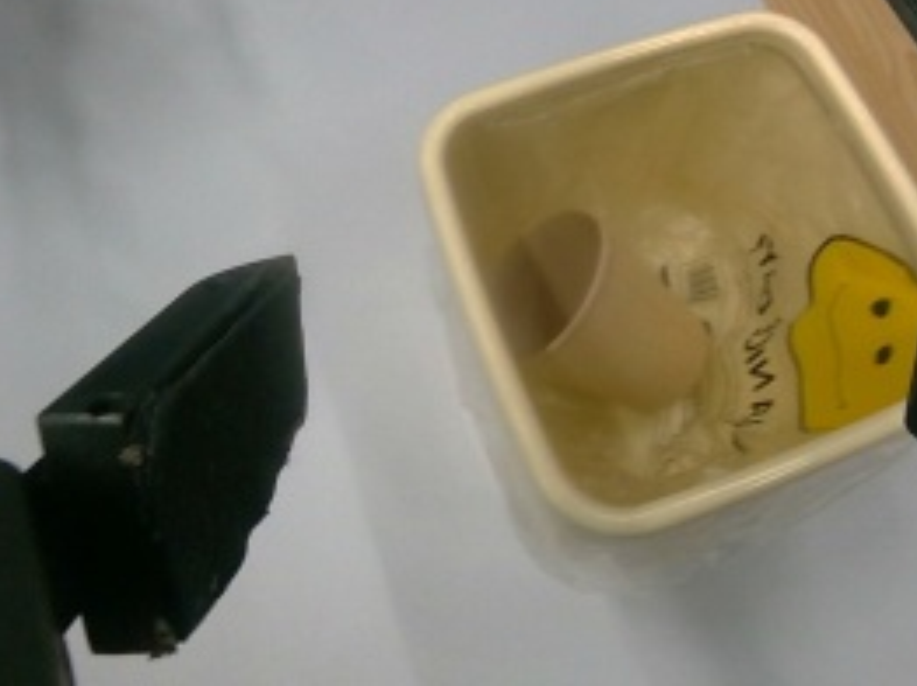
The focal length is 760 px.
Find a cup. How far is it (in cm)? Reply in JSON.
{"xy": [600, 327], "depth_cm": 29.9}
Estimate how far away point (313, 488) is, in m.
0.353
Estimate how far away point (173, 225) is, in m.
0.394
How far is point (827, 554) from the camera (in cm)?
35.8
